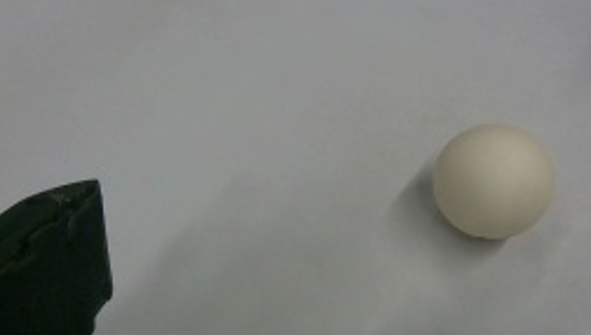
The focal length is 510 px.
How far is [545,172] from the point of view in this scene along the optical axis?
164 mm

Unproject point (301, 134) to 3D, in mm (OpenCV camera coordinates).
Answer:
(3, -14, 218)

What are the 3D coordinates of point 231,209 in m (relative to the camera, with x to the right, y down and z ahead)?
(-0.025, 0.016, 0.197)

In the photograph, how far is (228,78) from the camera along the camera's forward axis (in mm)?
241

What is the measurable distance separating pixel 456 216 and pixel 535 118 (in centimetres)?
7.9

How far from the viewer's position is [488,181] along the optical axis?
6.32 inches

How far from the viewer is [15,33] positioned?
0.27 m

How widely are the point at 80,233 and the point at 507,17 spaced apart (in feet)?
0.82

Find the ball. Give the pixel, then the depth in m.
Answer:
(493, 181), 0.160 m

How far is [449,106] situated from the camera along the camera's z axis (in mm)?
225

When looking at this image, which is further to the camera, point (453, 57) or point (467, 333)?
point (453, 57)

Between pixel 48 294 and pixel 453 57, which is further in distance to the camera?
pixel 453 57

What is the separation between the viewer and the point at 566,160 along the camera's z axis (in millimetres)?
204

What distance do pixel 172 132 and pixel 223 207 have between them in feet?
0.15

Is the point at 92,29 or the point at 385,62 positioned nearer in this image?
the point at 385,62

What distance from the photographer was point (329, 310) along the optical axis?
170 mm

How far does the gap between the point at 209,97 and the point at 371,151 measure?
0.08 meters

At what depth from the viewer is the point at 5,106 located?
0.23m
